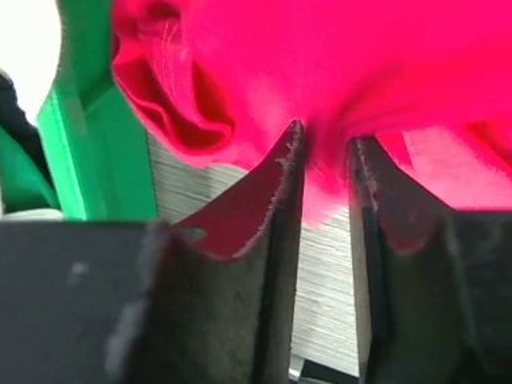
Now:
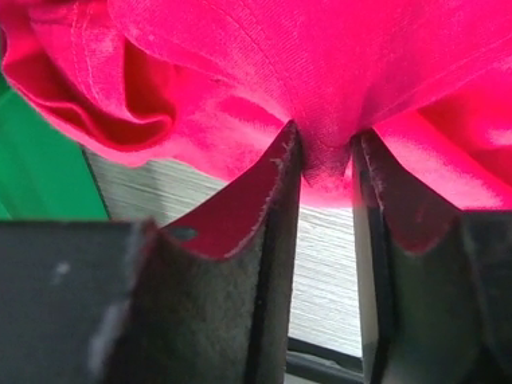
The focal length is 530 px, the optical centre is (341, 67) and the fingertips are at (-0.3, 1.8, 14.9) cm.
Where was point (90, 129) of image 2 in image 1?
[167, 129]
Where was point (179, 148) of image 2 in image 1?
[237, 155]
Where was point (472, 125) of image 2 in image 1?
[498, 125]
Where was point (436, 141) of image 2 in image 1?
[470, 140]
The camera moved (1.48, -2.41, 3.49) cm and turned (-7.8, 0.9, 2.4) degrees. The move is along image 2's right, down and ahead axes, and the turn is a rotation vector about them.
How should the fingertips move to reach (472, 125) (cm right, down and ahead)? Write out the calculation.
Match in image 1: (498, 125)
Lens distortion: small
With the camera's turn undone = (498, 125) rotated by (7.8, -0.9, -2.4) degrees = (489, 46)
Disparity in y = 46 - 125 = -79 px
Pixels from centre = 46 - 67 = -21 px
Depth = (focal length * move down - pixels from centre * move ahead) / disparity = (530 * (-2.41) - (-21) * 3.49) / (-79) = (-1277.3 - (-73.29)) / (-79) = -1204.01 / (-79) = 15.2 cm
Right of the camera = (x - centre x) * depth / focal length = (472 - 341) * 15.2 / 530 = 3.8 cm
Down from the camera = (y - centre y) * depth / focal length = (125 - 67) * 15.2 / 530 = 1.7 cm
From the fingertips = (right, down, depth) - fingertips = (3.8, 1.7, 15.2) - (-0.3, 1.8, 14.9) = (4.1, -0.1, 0.3) cm
Is that point where the fingertips would close? maybe
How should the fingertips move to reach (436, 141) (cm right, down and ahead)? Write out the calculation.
Match in image 1: (470, 140)
Lens distortion: small
With the camera's turn undone = (470, 140) rotated by (7.8, -0.9, -2.4) degrees = (462, 62)
Disparity in y = 62 - 141 = -79 px
Pixels from centre = 62 - 67 = -5 px
Depth = (focal length * move down - pixels from centre * move ahead) / disparity = (530 * (-2.41) - (-5) * 3.49) / (-79) = (-1277.3 - (-17.45)) / (-79) = -1259.85 / (-79) = 15.9 cm
Right of the camera = (x - centre x) * depth / focal length = (436 - 341) * 15.9 / 530 = 2.9 cm
Down from the camera = (y - centre y) * depth / focal length = (141 - 67) * 15.9 / 530 = 2.2 cm
From the fingertips = (right, down, depth) - fingertips = (2.9, 2.2, 15.9) - (-0.3, 1.8, 14.9) = (3.2, 0.4, 1.0) cm
Is that point where the fingertips would close? maybe
